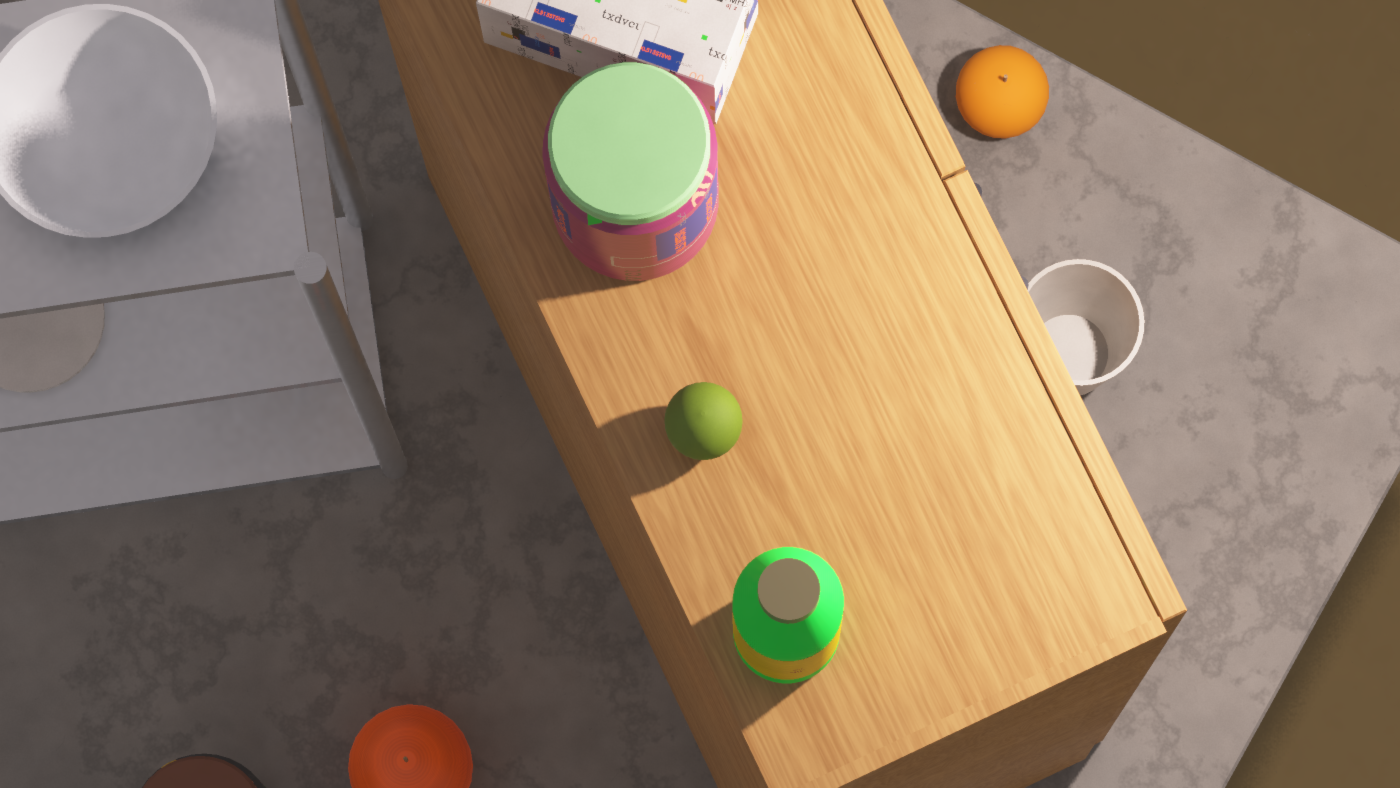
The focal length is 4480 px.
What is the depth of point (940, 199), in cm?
232.1
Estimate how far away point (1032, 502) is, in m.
2.289
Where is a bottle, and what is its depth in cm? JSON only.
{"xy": [787, 614], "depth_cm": 214.0}
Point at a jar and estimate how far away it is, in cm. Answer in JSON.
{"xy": [632, 171], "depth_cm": 219.4}
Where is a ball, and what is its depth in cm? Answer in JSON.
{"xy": [703, 421], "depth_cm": 225.9}
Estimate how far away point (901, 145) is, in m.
2.327
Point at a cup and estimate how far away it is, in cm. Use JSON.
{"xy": [1089, 319], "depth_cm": 286.9}
